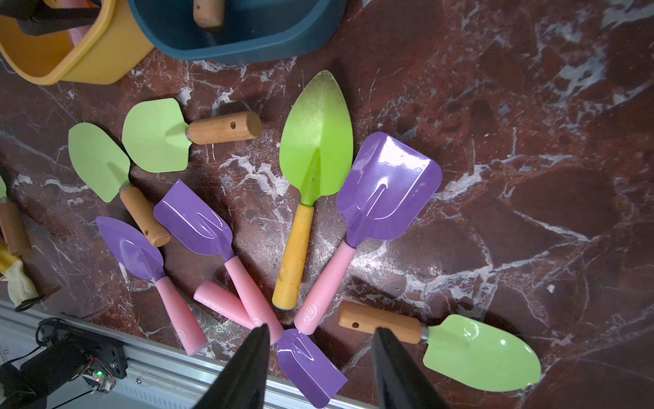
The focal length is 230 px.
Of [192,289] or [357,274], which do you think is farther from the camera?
[192,289]

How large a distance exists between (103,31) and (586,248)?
1.383 ft

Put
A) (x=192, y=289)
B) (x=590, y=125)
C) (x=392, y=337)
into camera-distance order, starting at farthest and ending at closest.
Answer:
(x=192, y=289) → (x=590, y=125) → (x=392, y=337)

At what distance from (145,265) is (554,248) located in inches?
18.12

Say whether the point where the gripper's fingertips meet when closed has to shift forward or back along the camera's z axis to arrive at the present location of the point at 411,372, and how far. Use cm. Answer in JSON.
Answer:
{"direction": "back", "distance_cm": 2.7}

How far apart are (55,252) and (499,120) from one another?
0.629 meters

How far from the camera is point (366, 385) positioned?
0.279 m

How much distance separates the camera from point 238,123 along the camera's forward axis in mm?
202

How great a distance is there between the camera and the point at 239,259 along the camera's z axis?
0.275 meters

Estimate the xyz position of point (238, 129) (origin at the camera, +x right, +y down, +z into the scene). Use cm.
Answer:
(-7.2, -6.3, 20.4)

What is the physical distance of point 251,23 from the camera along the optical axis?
0.210 metres

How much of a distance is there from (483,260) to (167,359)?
0.463 meters

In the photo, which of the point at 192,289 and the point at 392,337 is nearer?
the point at 392,337

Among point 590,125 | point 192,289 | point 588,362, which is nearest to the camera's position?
point 590,125

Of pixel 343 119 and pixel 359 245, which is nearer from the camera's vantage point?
pixel 343 119

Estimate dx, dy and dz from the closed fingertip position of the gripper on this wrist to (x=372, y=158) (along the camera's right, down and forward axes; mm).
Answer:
(43, -88, 97)

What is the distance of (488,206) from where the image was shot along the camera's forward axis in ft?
0.650

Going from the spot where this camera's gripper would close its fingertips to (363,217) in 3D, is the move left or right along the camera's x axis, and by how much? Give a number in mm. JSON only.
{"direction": "right", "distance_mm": 42}

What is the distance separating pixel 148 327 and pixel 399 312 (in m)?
0.382

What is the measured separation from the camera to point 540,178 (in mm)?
184

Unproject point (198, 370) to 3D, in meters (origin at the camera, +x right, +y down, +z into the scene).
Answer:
(-0.187, 0.237, 0.355)

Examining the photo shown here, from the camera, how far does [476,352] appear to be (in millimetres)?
226

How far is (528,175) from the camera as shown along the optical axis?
18.5cm

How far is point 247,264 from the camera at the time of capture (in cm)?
28.2

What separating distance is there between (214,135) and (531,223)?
0.953ft

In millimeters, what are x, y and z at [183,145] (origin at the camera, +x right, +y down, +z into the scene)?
(-152, -63, 258)

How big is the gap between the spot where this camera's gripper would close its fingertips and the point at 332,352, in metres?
0.219
